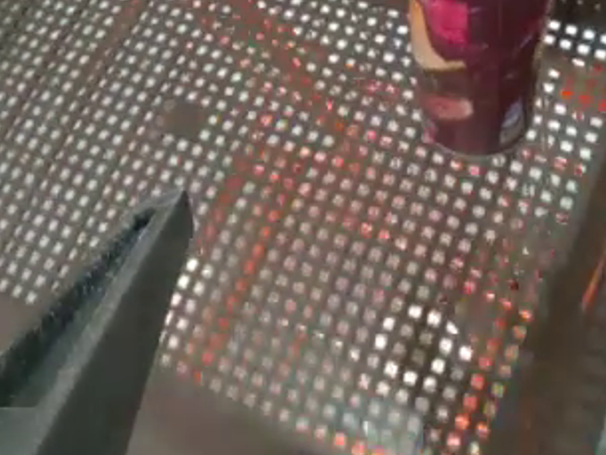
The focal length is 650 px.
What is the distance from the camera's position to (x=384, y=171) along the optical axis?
0.377 metres

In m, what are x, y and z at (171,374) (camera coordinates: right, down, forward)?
(-0.069, 0.079, 0.359)

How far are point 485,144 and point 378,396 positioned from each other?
5.79 inches

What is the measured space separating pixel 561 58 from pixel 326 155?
15.2 cm

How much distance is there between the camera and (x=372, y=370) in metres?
0.335

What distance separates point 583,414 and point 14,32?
44.1cm

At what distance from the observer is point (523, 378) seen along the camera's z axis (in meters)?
0.315

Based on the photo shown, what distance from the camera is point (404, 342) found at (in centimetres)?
33.7

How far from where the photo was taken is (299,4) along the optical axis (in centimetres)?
43.5

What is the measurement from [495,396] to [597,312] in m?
0.085

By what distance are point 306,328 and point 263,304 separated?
2.9 centimetres

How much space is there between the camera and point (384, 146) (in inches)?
15.11

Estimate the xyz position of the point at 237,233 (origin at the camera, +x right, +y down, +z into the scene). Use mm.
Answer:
(-37, 4, 386)

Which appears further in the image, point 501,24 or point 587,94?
point 587,94

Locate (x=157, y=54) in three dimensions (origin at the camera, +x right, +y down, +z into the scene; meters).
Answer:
(-0.093, -0.113, 0.447)

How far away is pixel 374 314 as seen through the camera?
34.7cm

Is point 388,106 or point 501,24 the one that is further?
point 388,106

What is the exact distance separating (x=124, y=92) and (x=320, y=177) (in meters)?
0.150

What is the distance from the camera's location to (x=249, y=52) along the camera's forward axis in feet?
1.415

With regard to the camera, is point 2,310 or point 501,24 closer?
point 501,24

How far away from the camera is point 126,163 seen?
423 millimetres
